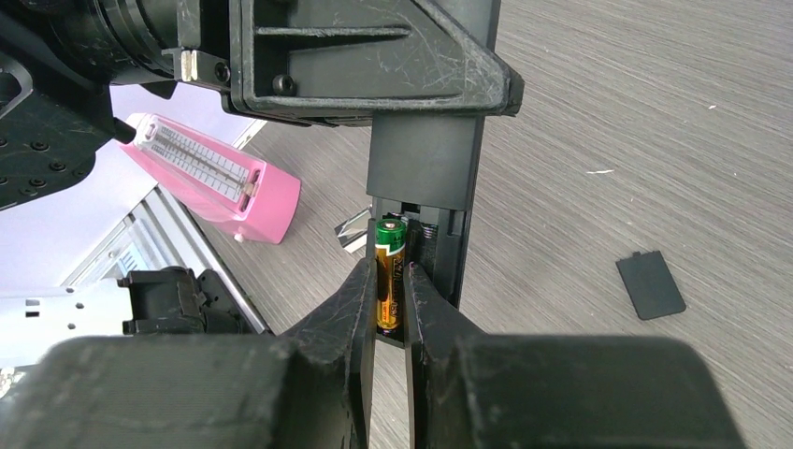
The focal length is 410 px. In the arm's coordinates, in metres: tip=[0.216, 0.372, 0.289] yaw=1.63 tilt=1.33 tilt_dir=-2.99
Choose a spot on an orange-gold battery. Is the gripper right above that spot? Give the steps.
Orange-gold battery: at (389, 229)
Spot straight below the gripper: (390, 271)
Error right in the picture ≈ 0.007 m
Error up in the picture ≈ 0.008 m
Picture right, in the arm's axes = (cos(yaw), sin(yaw)) = (cos(1.63), sin(1.63)) = (-0.059, 0.998)
Picture up, in the arm's axes = (-sin(yaw), cos(yaw)) = (-0.998, -0.059)
Move = error right × picture right + error up × picture up = 0.007 × (-0.059, 0.998) + 0.008 × (-0.998, -0.059) = (-0.008, 0.007) m
Goal = tip + move = (0.216, 0.372) + (-0.008, 0.007) = (0.208, 0.379) m
Length of the move = √((-0.008)² + 0.007²) = 0.011 m
Lined up (within 0.02 m)? 0.011 < 0.02, so yes
